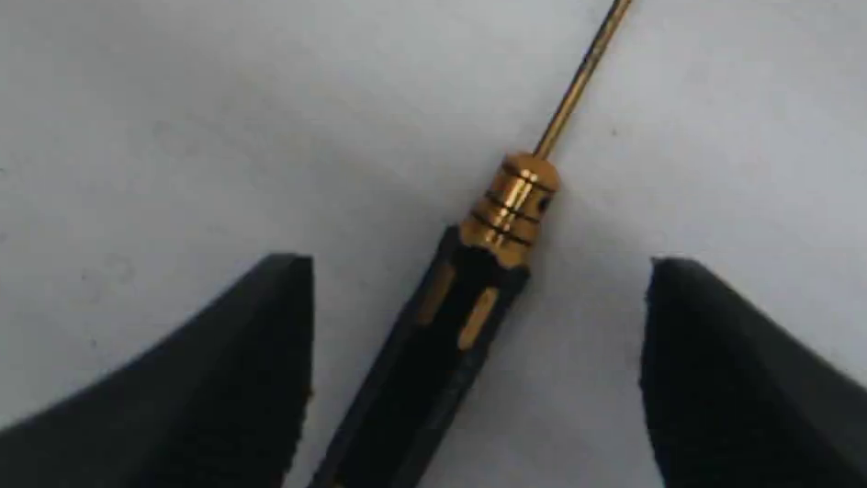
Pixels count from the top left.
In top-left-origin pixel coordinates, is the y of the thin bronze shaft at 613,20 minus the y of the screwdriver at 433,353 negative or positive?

Negative

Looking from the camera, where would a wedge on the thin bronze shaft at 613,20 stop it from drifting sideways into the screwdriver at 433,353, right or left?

Left

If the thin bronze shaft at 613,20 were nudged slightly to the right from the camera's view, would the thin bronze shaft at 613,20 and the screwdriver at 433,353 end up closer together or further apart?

Further apart

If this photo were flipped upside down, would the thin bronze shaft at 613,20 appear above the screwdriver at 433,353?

No

